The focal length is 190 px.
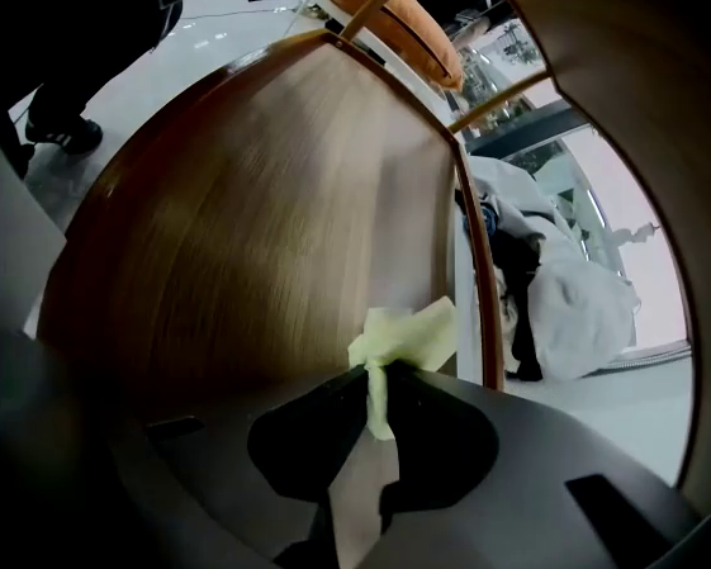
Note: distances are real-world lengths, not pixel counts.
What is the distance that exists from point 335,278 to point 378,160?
0.125 m

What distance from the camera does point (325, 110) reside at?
126 millimetres

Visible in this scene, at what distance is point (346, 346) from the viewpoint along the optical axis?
0.369 ft

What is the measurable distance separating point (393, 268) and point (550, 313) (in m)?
0.288

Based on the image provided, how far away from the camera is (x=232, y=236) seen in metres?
0.083

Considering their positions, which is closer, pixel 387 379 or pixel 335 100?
pixel 387 379

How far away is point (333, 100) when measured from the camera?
134 mm

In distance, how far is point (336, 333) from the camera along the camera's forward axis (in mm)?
110

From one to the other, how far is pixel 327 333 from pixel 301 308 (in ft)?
0.069

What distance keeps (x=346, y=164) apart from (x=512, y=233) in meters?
0.387

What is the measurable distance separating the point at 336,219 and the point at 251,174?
0.190 feet

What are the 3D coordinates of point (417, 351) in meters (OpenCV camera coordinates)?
(0.036, 0.040, 0.107)

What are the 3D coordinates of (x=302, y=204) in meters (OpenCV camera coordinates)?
(-0.032, -0.047, 0.108)

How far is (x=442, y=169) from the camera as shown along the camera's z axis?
0.797ft

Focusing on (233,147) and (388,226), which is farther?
(388,226)

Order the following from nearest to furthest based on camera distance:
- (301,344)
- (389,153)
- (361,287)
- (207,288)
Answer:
(207,288) < (301,344) < (361,287) < (389,153)

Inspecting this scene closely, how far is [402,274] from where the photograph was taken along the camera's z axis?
158mm

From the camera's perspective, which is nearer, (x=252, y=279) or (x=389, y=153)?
(x=252, y=279)

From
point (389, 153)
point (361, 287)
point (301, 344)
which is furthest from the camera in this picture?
point (389, 153)

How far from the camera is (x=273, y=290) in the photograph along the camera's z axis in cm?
9.2

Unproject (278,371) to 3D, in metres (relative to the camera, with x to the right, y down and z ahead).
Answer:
(-0.045, 0.051, 0.104)

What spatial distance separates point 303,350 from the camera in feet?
0.319

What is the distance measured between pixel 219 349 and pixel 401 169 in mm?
212
